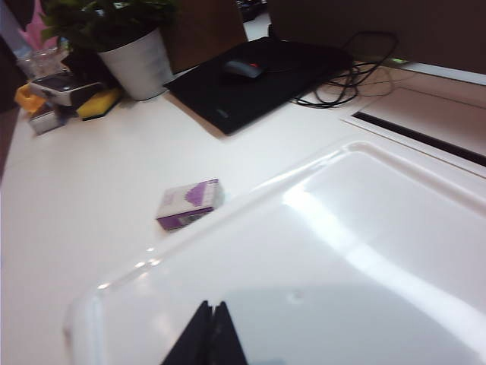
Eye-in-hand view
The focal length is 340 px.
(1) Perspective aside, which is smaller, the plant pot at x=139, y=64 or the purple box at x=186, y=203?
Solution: The purple box
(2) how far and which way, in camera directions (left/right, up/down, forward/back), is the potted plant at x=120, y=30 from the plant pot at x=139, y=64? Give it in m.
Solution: 0.031 m to the left, then 0.063 m up, then 0.035 m back
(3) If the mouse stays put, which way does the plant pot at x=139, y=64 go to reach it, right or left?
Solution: Right
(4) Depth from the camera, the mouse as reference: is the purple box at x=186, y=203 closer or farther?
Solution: Closer
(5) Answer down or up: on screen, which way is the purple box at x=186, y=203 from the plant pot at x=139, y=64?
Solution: Down
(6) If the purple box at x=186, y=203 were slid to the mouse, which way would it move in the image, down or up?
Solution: Up
